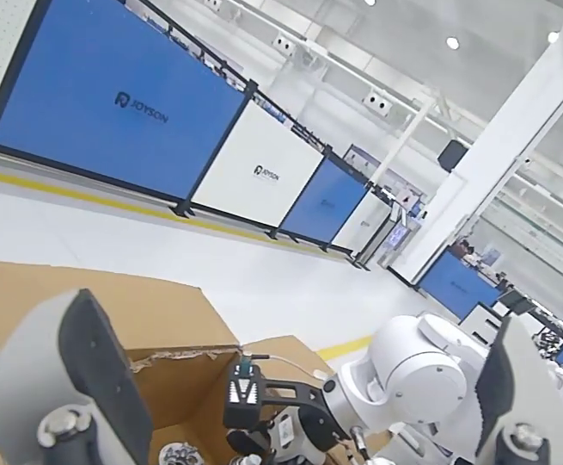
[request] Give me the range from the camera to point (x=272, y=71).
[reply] Looks like 370.2 inches.
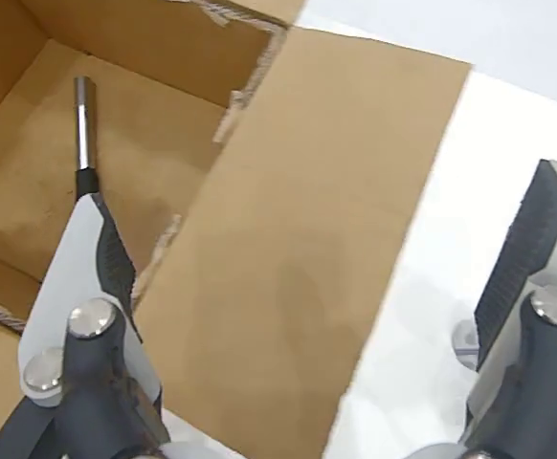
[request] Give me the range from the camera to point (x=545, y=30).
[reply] Looks like 44.7 inches.
